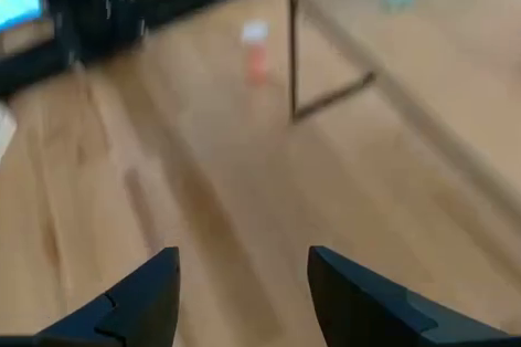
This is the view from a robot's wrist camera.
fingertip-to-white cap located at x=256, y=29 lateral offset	33 mm to the right.
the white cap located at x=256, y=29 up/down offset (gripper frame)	93 mm up.
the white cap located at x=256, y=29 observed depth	393 mm.
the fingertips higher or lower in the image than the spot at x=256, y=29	Lower.
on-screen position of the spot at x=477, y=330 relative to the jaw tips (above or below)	Below.
